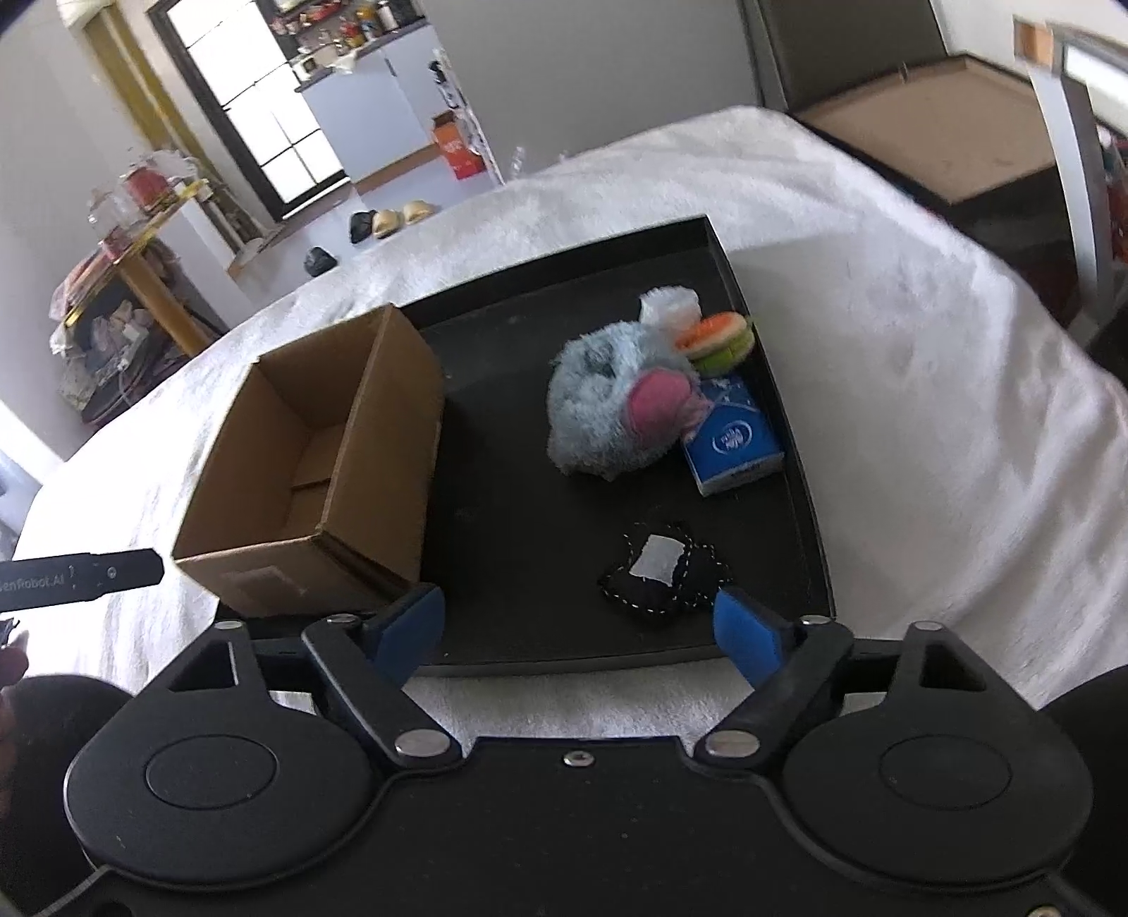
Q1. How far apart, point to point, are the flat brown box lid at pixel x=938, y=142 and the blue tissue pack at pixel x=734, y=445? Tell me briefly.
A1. Around 539 millimeters.

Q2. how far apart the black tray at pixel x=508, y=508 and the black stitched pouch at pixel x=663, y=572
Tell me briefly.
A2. approx 114 millimeters

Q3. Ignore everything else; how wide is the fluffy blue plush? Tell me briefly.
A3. Around 87 millimeters across.

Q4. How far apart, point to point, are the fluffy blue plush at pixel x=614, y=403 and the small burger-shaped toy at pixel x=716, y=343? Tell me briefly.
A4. ~79 millimeters

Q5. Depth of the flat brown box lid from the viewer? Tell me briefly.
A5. Close to 432 millimeters.

